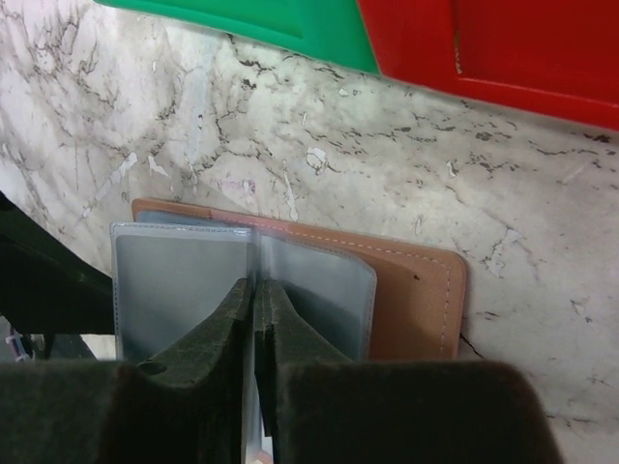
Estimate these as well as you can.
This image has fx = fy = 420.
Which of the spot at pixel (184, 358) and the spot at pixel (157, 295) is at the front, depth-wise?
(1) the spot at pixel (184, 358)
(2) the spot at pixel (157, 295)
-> 1
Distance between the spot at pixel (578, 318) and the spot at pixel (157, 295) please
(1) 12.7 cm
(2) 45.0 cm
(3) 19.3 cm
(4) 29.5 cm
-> 1
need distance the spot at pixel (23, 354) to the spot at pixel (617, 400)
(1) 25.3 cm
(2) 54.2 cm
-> 2
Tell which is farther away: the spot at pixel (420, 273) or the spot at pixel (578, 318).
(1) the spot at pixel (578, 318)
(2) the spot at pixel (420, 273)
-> 2
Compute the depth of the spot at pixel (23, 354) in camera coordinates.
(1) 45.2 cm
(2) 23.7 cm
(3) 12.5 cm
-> 1
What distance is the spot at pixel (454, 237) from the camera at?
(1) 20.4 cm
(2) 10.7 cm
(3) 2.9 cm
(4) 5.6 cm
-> 2
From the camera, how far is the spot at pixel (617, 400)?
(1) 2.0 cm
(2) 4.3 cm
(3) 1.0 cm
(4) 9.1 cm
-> 4
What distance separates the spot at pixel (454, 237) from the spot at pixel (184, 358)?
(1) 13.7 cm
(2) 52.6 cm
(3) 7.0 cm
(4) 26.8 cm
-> 3
